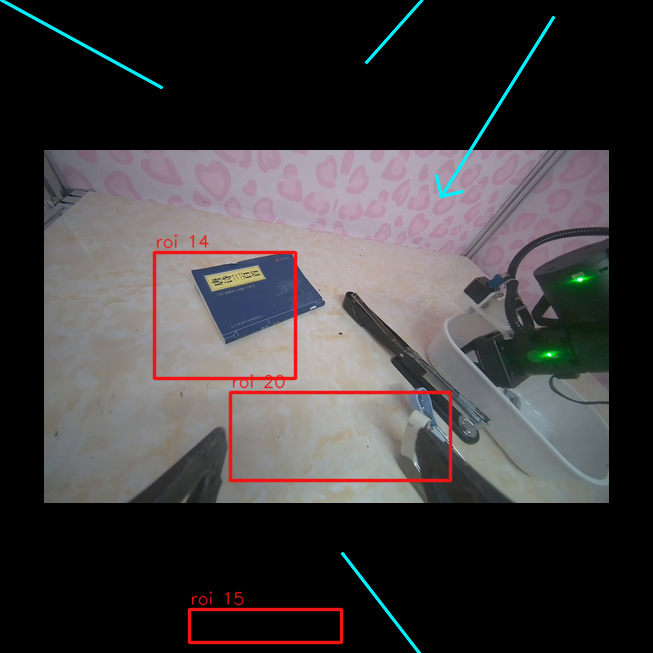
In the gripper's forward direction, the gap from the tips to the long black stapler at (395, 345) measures 21.7 cm.
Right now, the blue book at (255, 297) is 27.2 cm from the gripper tips.
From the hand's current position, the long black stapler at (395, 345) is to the right.
